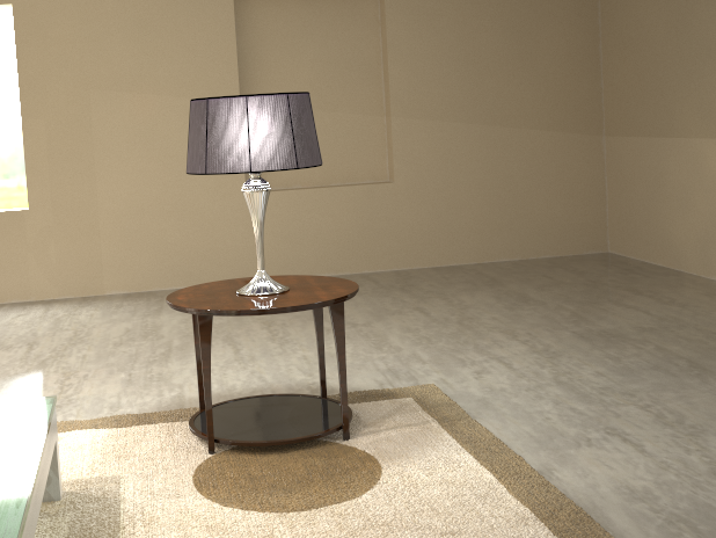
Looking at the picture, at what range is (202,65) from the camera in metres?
6.69

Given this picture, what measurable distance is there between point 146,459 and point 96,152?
3658 millimetres

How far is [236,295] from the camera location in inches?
139

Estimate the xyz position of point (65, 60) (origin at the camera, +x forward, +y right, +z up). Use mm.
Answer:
(6490, -1905, 1353)

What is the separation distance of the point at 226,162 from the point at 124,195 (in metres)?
3.57

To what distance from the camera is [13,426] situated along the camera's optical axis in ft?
21.1

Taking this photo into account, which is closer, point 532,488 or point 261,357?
point 532,488

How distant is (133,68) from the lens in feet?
21.6

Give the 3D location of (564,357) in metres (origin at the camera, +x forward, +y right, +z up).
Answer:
(4.56, 0.89, -0.38)

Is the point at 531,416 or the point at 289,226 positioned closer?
the point at 531,416

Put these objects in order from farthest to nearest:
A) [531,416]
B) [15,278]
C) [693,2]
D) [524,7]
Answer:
[524,7], [15,278], [693,2], [531,416]

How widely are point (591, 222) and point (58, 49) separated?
3.88m

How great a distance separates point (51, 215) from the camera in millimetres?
6609

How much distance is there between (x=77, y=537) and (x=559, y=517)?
1.29 meters

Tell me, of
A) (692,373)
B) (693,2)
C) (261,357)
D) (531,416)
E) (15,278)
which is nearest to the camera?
(531,416)

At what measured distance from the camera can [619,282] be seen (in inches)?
248

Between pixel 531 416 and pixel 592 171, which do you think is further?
pixel 592 171

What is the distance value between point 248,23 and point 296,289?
3737 millimetres

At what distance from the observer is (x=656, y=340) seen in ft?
15.7

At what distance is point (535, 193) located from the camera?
7329 mm

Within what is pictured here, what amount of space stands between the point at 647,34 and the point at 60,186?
392cm

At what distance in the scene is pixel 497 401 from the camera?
3.94 meters

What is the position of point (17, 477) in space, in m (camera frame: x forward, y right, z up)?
(6.14, -2.05, -1.25)
